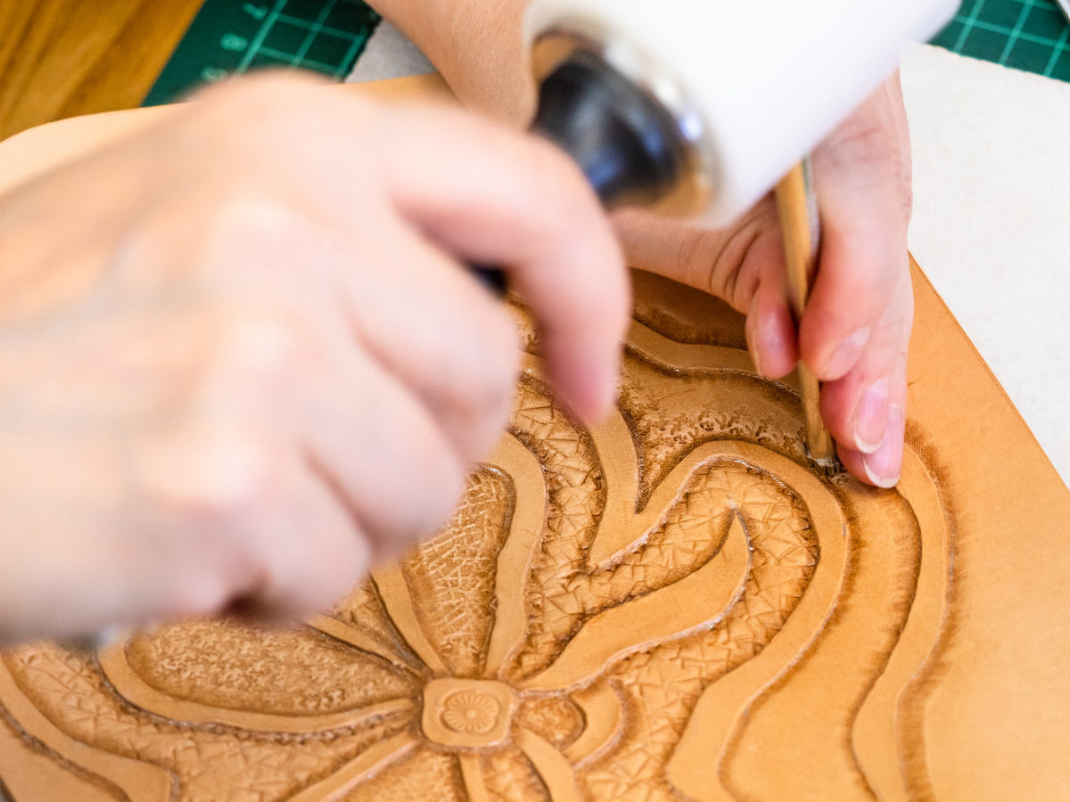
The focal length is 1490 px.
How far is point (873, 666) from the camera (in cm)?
30.3
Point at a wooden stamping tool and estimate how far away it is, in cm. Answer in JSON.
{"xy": [799, 293], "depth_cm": 32.0}
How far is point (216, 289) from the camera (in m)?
0.202
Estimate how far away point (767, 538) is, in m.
0.321
